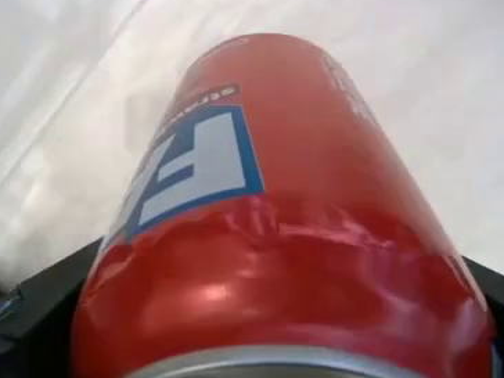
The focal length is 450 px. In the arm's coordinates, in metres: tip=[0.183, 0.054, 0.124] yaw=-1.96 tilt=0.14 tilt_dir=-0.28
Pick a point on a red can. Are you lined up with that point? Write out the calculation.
Red can: at (279, 291)
Spot straight below the gripper: (225, 161)
Gap right in the picture: about 0.000 m
Gap up in the picture: about 0.016 m, ignoring height (the point only appears below the landing spot because of the viewpoint)
Picture right, in the arm's axes = (cos(yaw), sin(yaw)) = (cos(-1.96), sin(-1.96)) = (-0.379, -0.925)
Picture up, in the arm's axes = (-sin(yaw), cos(yaw)) = (0.925, -0.379)
Move = gap right * picture right + gap up * picture up = 0.000 * (-0.379, -0.925) + 0.016 * (0.925, -0.379) = (0.015, -0.006) m
Target = tip + move = (0.183, 0.054) + (0.015, -0.006) = (0.198, 0.048) m
Length of the move = sqrt(0.015^2 + (-0.006)^2) = 0.016 m
Lined up (within 0.02 m)? 0.016 < 0.02, so yes
